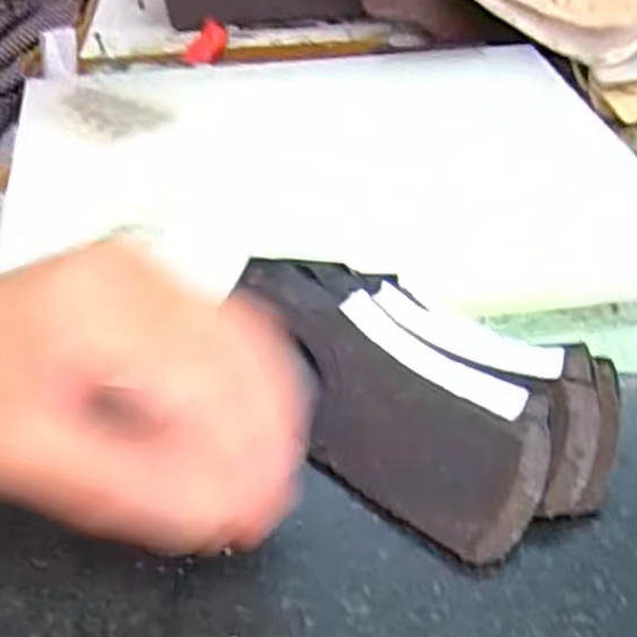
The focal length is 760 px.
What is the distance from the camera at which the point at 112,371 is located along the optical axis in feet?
0.602

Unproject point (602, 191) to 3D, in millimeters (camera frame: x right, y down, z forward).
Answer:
(161, -71, 436)

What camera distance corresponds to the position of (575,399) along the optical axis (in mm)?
269

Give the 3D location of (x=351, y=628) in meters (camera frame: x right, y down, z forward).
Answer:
(0.010, 0.092, 0.221)

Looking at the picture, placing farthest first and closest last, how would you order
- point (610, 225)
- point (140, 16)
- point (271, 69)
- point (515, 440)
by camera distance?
point (140, 16) → point (271, 69) → point (610, 225) → point (515, 440)

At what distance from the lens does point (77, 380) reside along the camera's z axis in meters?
0.182

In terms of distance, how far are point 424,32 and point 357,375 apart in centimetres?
41.4

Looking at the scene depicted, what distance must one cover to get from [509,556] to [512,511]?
1.4 centimetres

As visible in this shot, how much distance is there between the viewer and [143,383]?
0.184m

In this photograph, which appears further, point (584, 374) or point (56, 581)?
point (584, 374)

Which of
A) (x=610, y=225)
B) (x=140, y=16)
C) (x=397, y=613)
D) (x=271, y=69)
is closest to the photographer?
(x=397, y=613)

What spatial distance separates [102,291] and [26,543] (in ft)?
0.336

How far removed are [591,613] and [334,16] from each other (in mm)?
538

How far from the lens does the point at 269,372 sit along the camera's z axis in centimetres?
20.9

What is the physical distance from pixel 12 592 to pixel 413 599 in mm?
121

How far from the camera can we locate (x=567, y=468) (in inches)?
9.92

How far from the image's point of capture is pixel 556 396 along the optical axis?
269mm

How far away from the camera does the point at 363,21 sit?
637mm

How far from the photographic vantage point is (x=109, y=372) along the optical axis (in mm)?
183

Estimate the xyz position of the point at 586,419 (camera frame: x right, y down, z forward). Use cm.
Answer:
(9.3, 3.5, 26.4)

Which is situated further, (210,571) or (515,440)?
(515,440)

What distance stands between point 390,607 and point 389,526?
0.027m

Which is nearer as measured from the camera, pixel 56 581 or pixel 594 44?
pixel 56 581
